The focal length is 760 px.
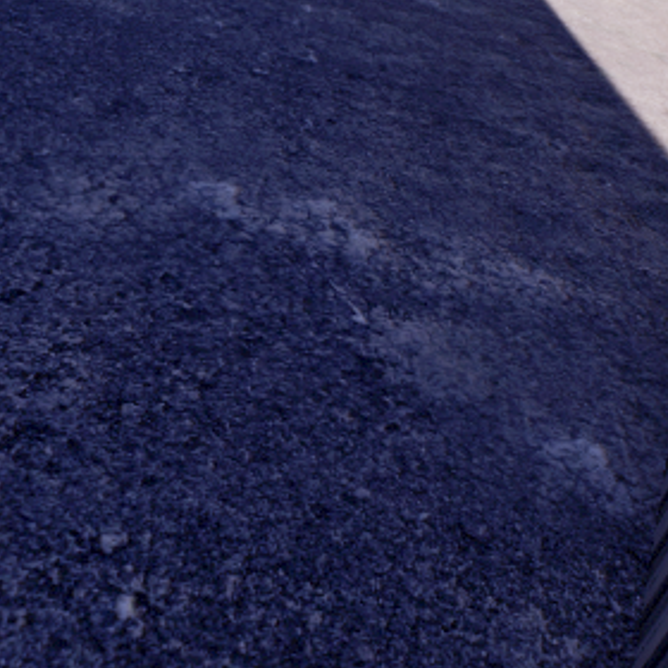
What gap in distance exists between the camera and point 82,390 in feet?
6.70

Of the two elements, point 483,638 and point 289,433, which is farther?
point 289,433

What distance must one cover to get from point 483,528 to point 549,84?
11.9 feet

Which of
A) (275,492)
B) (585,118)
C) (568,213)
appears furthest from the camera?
(585,118)

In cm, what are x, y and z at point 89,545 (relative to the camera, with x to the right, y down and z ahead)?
(-50, 43, 171)

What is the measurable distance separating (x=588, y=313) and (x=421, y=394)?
0.85m

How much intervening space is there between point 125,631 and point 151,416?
1.86ft

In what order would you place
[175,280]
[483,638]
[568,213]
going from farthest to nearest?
[568,213]
[175,280]
[483,638]

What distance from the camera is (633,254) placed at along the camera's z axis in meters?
3.11

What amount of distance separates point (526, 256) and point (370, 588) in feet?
5.36

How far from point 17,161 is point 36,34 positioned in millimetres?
1347

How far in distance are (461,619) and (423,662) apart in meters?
0.14

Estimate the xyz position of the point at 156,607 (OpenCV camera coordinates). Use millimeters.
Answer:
(-345, 536, 1624)

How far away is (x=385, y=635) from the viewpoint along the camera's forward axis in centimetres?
165

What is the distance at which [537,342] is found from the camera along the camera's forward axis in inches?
99.0

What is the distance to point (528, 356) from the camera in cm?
245

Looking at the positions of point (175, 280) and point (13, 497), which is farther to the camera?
point (175, 280)

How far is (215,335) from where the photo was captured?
7.51 ft

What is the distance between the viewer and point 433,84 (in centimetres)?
429

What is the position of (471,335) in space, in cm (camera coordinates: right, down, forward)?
(46, 0, 249)

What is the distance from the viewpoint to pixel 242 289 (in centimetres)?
248

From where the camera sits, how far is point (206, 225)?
2.74 m

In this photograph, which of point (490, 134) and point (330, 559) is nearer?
point (330, 559)
